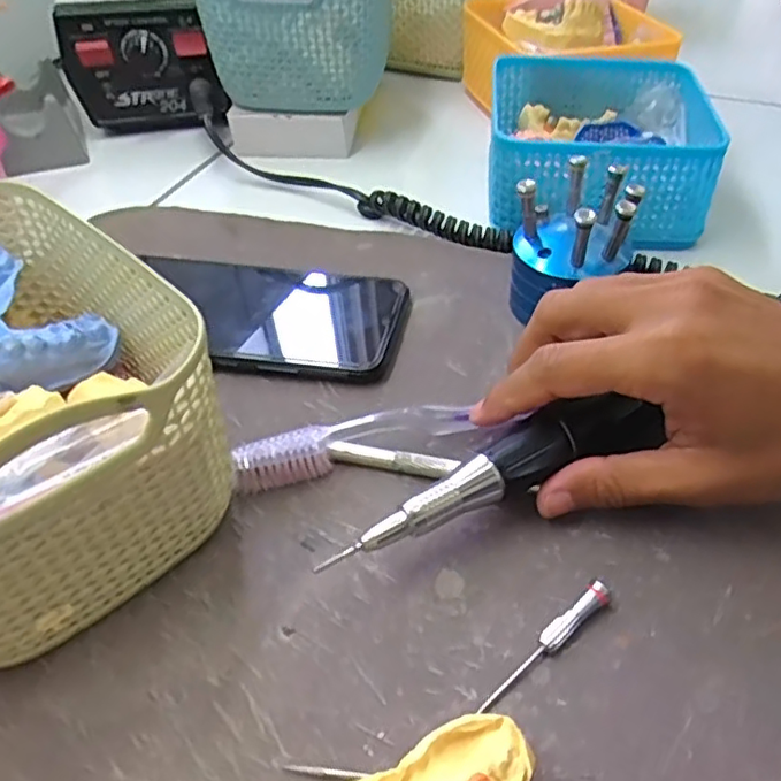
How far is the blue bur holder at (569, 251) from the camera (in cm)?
34.2
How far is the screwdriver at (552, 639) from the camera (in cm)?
22.6
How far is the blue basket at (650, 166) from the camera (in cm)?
43.2
